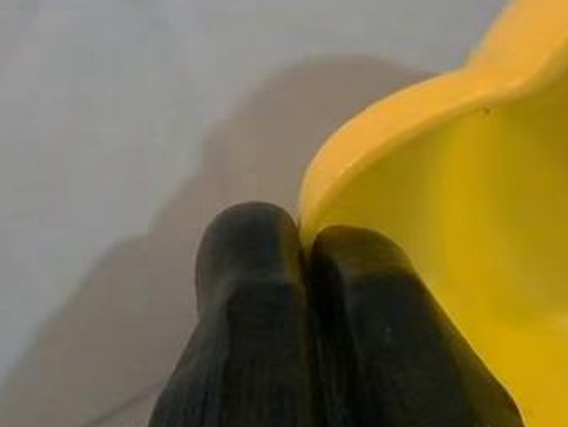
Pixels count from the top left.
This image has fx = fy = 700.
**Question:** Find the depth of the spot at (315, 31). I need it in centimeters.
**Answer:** 16.5 cm.

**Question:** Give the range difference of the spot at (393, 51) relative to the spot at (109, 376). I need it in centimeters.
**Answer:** 6.0 cm.

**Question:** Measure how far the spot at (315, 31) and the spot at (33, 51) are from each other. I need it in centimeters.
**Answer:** 6.6 cm.

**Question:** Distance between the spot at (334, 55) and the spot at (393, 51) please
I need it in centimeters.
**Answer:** 1.8 cm.

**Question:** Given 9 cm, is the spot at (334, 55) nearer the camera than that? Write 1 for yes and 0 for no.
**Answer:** 0

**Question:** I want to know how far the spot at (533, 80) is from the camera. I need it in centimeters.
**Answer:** 8.4 cm.

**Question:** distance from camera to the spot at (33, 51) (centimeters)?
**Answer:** 13.2 cm.

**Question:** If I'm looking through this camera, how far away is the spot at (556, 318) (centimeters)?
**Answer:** 15.0 cm.

